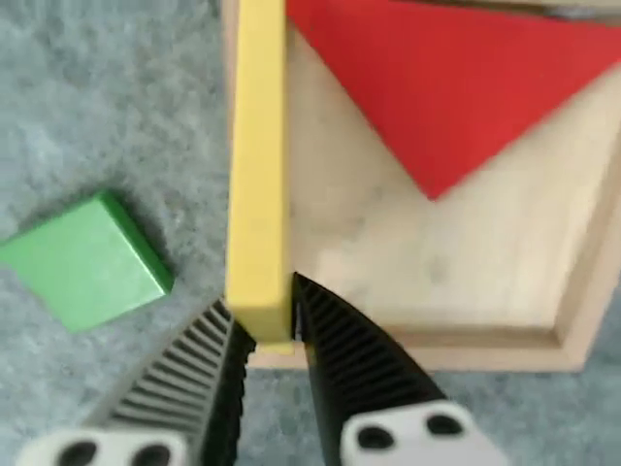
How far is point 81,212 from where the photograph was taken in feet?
0.393

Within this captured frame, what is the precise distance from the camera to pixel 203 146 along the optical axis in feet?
0.388

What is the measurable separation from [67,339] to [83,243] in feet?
0.159

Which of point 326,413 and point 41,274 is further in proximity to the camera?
point 41,274

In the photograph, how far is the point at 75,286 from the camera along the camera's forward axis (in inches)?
5.21

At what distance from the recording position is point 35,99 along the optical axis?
11.3 cm

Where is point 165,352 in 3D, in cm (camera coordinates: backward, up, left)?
(-9.6, -2.6, 3.0)

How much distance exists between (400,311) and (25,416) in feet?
0.499

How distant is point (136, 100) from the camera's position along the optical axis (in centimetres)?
11.3

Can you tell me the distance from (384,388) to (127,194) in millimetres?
86

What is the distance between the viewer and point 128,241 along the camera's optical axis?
12.4 centimetres

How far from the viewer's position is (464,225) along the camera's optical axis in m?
0.126

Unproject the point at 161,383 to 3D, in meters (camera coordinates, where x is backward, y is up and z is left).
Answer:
(-0.088, -0.030, 0.028)

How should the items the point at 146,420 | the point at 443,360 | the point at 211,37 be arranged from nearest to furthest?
the point at 146,420 < the point at 211,37 < the point at 443,360

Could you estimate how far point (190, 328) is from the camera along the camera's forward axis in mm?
103

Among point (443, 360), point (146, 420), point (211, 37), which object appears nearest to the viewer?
point (146, 420)

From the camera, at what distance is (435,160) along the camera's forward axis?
0.371 ft

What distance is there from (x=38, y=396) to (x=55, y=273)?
69mm

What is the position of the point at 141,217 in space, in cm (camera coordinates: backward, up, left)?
(-12.7, 0.4, 4.7)

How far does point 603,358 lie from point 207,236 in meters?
0.135

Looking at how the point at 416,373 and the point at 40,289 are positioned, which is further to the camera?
the point at 40,289

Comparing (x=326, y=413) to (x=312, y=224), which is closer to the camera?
(x=326, y=413)

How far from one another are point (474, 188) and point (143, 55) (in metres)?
0.092
